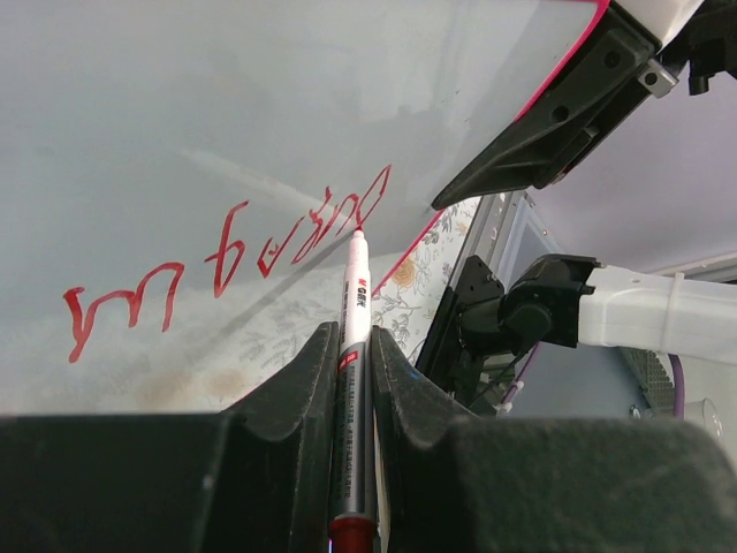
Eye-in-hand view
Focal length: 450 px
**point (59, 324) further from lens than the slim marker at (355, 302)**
No

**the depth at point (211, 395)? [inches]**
It's roughly 12 inches from the lens.

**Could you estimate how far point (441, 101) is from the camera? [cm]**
I'd say 15 centimeters.

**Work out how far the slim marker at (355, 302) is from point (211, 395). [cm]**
Close to 20 centimeters.

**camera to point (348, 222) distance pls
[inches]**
Its depth is about 7 inches.

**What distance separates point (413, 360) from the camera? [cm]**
Roughly 45 centimeters from the viewpoint.

